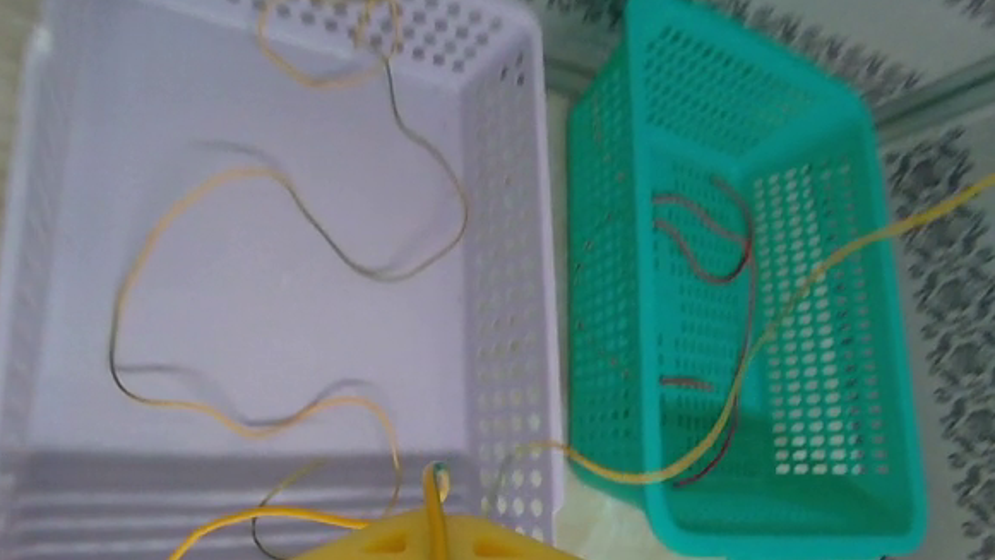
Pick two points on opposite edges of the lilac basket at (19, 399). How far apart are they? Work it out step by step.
Real span ≈ 25.5 cm
Edge pixels: (0, 267), (555, 319)
Span in the image = √((555 − 0)² + (319 − 267)²) = 557 px
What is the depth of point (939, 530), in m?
0.614
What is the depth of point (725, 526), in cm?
38.4
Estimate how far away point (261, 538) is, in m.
0.345
